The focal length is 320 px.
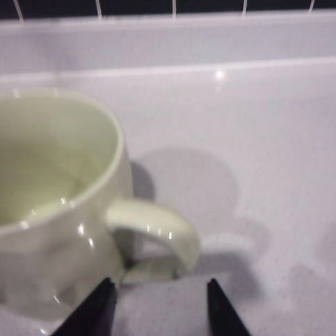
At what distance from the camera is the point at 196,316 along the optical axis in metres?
0.170

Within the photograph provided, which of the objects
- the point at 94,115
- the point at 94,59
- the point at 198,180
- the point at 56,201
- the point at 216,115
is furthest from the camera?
the point at 94,59

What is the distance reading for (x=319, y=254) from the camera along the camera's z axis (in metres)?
0.192

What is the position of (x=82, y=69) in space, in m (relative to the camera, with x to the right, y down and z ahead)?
(-0.094, -0.109, 0.361)

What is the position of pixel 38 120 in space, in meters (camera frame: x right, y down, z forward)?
(-0.069, -0.025, 0.177)

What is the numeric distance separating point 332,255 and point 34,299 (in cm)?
16.7

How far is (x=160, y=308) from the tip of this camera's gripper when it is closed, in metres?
0.087

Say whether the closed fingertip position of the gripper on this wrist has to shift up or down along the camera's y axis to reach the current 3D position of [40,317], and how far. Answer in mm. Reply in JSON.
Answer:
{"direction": "down", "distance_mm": 39}

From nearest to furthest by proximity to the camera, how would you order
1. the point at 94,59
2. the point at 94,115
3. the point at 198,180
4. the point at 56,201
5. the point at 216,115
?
the point at 94,115 → the point at 56,201 → the point at 198,180 → the point at 216,115 → the point at 94,59

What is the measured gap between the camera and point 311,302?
0.172m

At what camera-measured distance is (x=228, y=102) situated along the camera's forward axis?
31.7cm

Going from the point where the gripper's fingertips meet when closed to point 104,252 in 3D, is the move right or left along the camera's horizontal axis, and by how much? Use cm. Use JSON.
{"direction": "left", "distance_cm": 2.6}

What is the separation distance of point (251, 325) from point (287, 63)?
0.310m

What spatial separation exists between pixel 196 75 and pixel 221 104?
0.062 meters

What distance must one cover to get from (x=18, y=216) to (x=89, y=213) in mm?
108

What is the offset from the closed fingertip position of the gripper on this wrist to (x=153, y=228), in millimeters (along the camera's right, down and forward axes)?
(-4, -14, 25)

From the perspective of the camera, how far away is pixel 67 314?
0.165 meters

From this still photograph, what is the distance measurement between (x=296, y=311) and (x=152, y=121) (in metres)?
0.196

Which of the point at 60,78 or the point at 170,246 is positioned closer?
the point at 170,246

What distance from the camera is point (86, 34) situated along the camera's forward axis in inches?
13.25

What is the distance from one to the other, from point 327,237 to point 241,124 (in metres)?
0.129

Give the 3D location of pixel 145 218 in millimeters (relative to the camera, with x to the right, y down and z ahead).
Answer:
(-8, 20, 124)

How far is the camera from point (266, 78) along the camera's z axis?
35.1cm

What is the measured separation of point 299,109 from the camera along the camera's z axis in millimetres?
306

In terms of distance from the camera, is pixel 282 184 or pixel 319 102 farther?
pixel 319 102

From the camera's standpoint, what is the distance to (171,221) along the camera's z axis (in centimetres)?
12.3

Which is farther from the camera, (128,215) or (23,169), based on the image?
(23,169)
